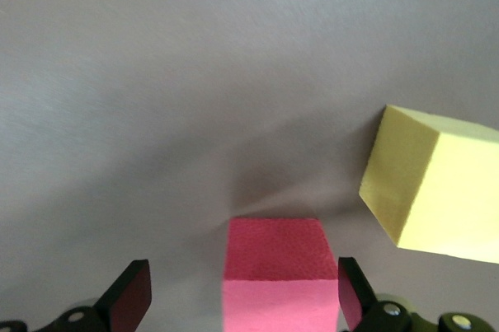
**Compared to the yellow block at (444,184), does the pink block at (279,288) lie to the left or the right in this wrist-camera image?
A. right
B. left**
B.

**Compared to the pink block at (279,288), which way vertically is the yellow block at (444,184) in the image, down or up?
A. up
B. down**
A.

